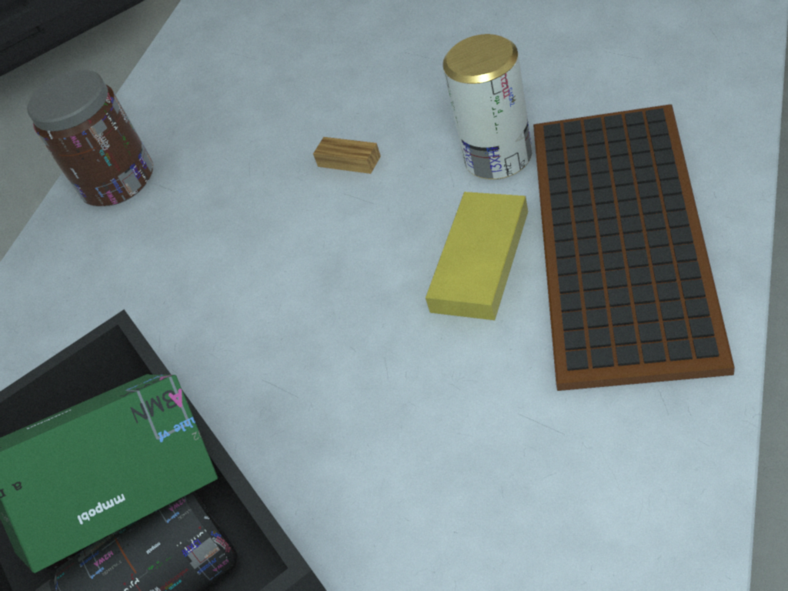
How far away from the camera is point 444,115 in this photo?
950mm

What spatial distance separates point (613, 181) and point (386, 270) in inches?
8.52

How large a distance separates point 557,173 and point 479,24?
283 mm

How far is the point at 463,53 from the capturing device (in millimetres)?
806

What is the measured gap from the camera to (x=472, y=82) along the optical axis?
0.784 meters

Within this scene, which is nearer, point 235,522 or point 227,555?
point 227,555

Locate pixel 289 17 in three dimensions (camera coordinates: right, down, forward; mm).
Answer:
(-128, -341, 1133)

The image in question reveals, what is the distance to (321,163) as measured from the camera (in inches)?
36.84

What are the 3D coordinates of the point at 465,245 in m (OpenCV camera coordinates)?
(0.062, -0.044, 0.800)

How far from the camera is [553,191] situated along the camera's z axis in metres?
0.824

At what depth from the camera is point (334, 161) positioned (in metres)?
0.925

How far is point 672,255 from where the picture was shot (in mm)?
753

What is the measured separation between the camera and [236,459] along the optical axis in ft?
2.425

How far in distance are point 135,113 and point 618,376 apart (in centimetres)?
66.3

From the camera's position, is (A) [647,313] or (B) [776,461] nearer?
(A) [647,313]

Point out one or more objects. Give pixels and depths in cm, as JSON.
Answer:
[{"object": "can", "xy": [489, 105], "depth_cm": 80.2}, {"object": "box", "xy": [478, 255], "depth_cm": 78.9}]

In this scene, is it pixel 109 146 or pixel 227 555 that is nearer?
pixel 227 555

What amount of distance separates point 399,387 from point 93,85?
0.442 metres
